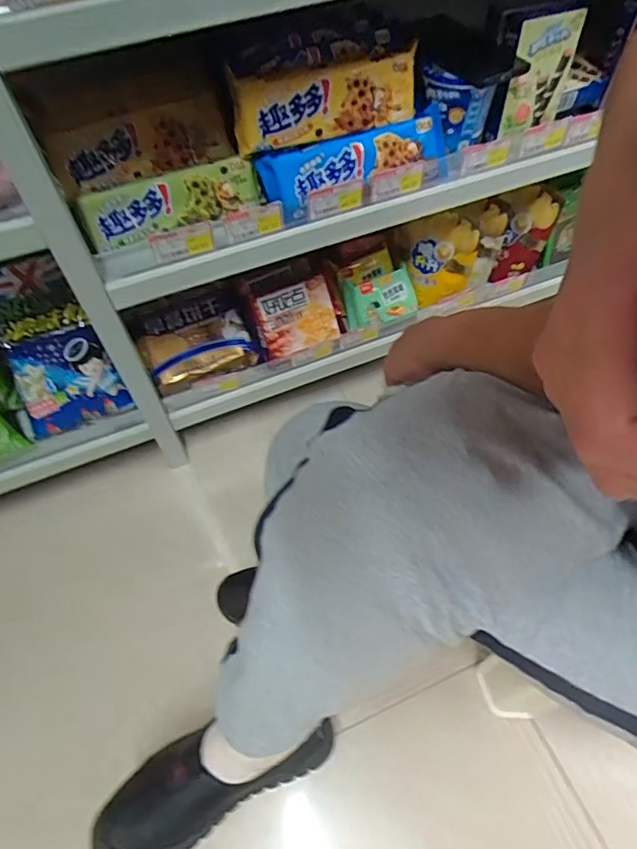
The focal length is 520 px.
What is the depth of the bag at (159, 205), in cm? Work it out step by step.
Edge pixels: (85, 227), (255, 176)
Real size ≈ 21.1 cm
Size in pixels = √((255 − 85)² + (227 − 176)²) = 177 px
Depth = focal length × real size / size in pixels = 520 × 21.1 / 177 = 62.0 cm
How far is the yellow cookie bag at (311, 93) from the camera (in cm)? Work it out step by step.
Edge pixels: (233, 116), (414, 87)
Real size ≈ 20.9 cm
Size in pixels = √((414 − 233)² + (116 − 87)²) = 183 px
Depth = focal length × real size / size in pixels = 520 × 20.9 / 183 = 59.4 cm
